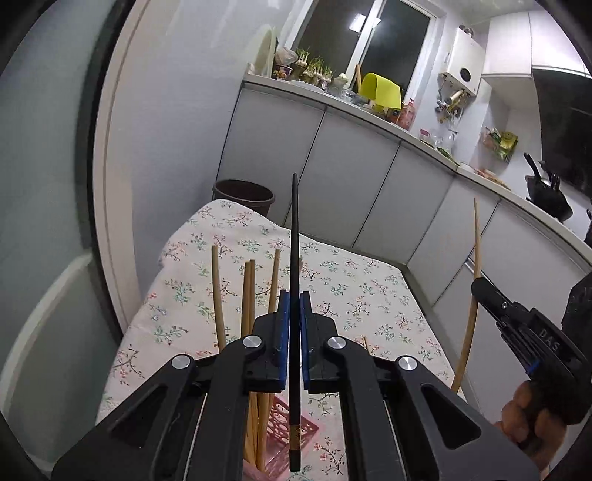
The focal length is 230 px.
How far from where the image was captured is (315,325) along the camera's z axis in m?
0.090

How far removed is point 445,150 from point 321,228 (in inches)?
41.10

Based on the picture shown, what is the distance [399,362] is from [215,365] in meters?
0.062

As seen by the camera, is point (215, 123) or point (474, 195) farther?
point (474, 195)

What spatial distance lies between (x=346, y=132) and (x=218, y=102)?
58.3 centimetres

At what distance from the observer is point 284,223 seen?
3.886 feet

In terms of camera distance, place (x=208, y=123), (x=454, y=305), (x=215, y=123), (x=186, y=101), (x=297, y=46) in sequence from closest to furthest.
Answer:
(x=186, y=101) → (x=208, y=123) → (x=215, y=123) → (x=454, y=305) → (x=297, y=46)

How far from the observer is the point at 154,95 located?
0.330 metres

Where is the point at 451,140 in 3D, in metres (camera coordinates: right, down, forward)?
(1.169, -0.768, 1.289)

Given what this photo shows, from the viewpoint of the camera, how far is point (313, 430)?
0.149m

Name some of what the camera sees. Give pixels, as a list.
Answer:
- black chopstick (295, 296)

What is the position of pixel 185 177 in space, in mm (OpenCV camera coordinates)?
(-374, -219, 687)

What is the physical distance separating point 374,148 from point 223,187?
0.720 meters

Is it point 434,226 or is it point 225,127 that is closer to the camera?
point 225,127

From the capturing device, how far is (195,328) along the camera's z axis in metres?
0.299

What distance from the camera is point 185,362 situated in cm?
6.4

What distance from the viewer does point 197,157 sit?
0.717 m

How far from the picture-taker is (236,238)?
512mm
